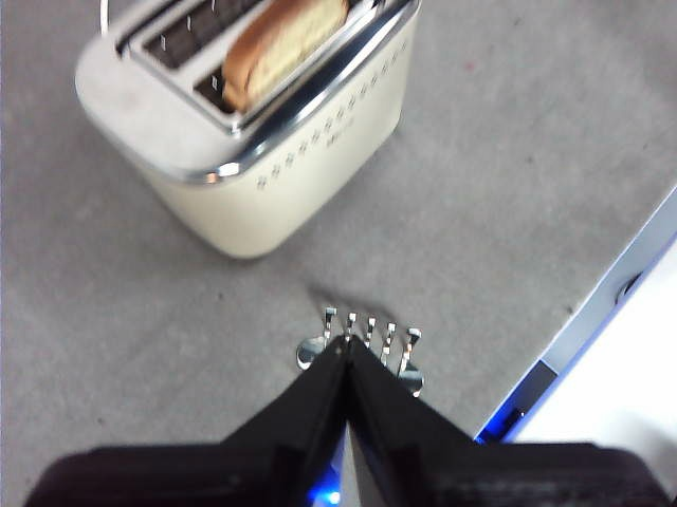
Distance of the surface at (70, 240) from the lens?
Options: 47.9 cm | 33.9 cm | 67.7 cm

47.9 cm

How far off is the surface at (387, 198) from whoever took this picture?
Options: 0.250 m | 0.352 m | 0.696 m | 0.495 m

0.495 m

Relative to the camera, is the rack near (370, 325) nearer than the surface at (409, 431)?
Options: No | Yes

No

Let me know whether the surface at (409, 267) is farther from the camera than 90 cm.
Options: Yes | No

No

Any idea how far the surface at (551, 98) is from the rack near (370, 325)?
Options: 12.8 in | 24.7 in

12.8 in

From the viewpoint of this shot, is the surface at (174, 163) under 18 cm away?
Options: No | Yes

No

